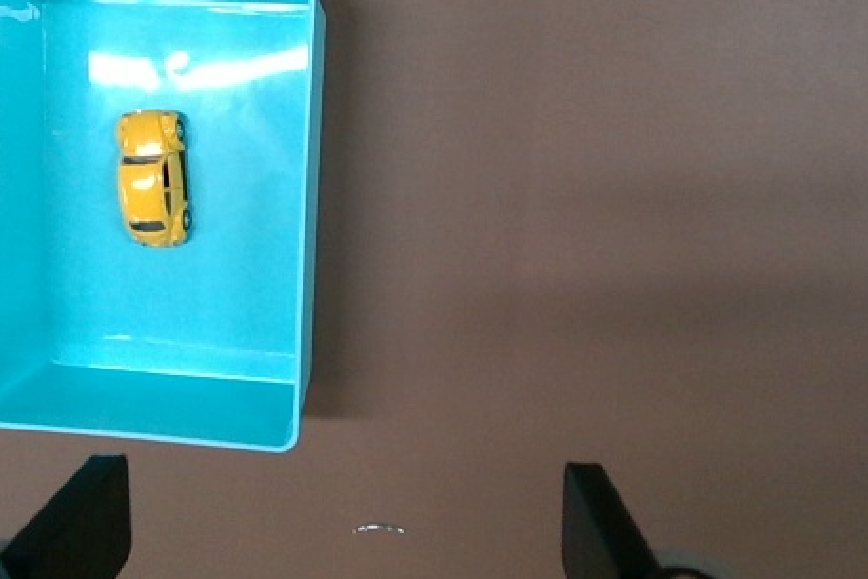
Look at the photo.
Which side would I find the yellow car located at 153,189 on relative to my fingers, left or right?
left

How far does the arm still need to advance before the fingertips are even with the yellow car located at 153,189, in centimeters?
38.9 centimeters

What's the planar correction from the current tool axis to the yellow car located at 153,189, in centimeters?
17.0 centimeters left / 5.5 centimeters up

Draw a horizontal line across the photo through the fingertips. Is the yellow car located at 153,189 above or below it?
above

